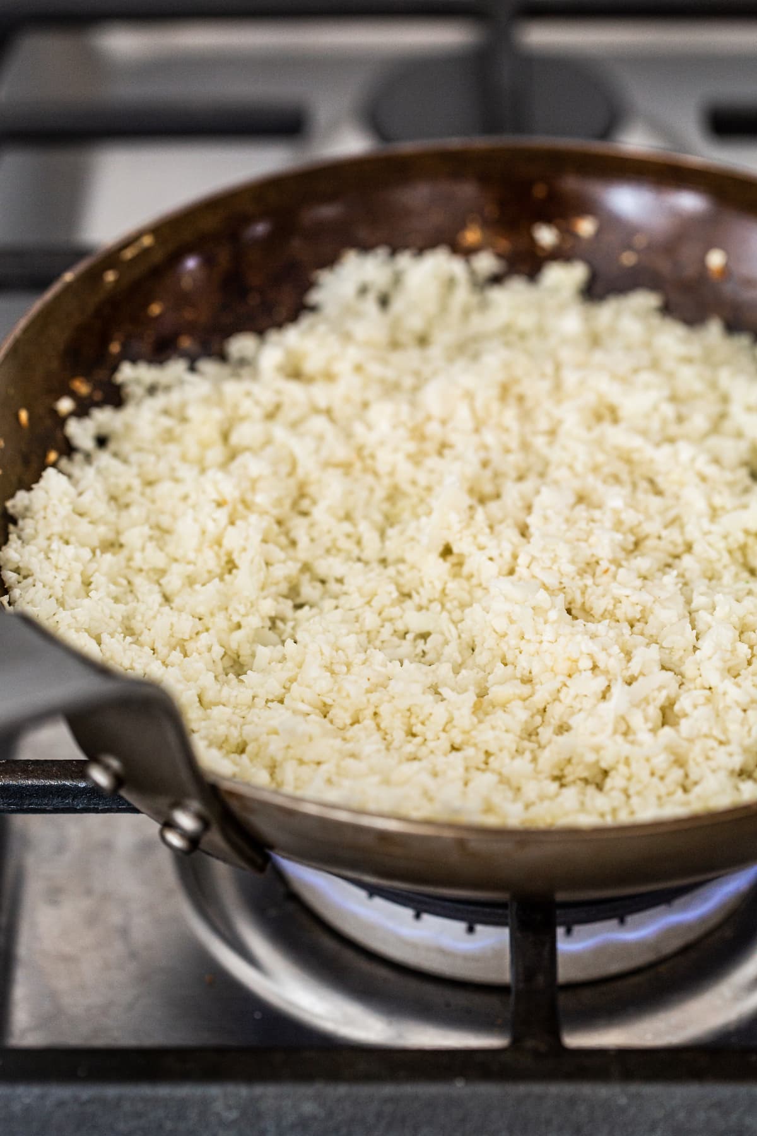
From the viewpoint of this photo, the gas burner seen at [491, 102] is 30 inches away.
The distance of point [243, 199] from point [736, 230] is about 7 inches.
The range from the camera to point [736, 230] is 26 inches.
